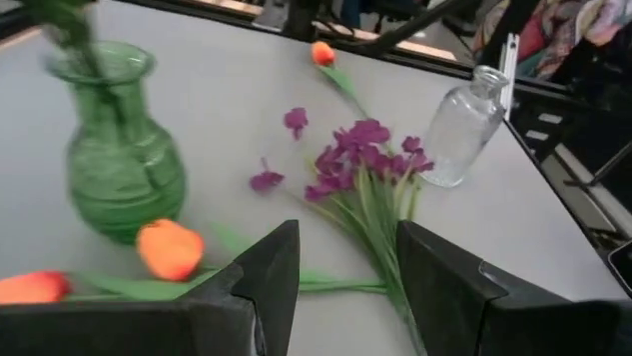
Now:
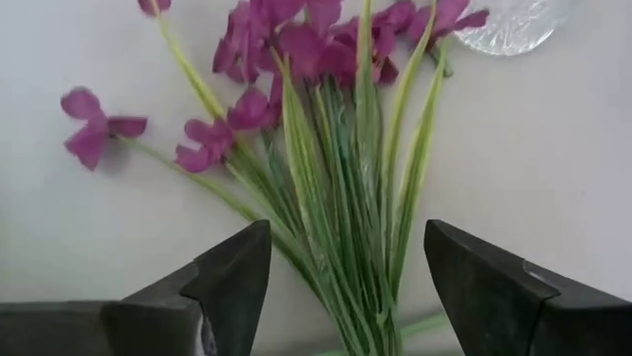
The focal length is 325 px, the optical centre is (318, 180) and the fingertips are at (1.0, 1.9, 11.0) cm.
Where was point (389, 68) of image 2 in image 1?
[393, 180]
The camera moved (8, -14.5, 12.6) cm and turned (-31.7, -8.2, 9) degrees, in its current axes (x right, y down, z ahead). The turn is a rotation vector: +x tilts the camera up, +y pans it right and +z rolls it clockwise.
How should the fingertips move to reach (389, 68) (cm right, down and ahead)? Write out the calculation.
In image 1: (393, 180)
Lens distortion: small
Corrected for the turn = (393, 180) rotated by (31.7, 8.2, -9) degrees = (447, -46)
Disparity in y = -46 - 68 = -114 px
Pixels from centre = -46 - 180 = -226 px
Depth = (focal length * move down - pixels from centre * move ahead) / disparity = (325 * (-14.5) - (-226) * 12.6) / (-114) = (-4712.5 - (-2847.6)) / (-114) = -1864.9 / (-114) = 16.4 cm
Right of the camera = (x - centre x) * depth / focal length = (389 - 318) * 16.4 / 325 = 3.6 cm
Down from the camera = (y - centre y) * depth / focal length = (68 - 180) * 16.4 / 325 = -5.7 cm
From the fingertips = (right, down, depth) - fingertips = (3.6, -5.7, 16.4) - (1.0, 1.9, 11.0) = (2.6, -7.6, 5.4) cm
Between the fingers? no
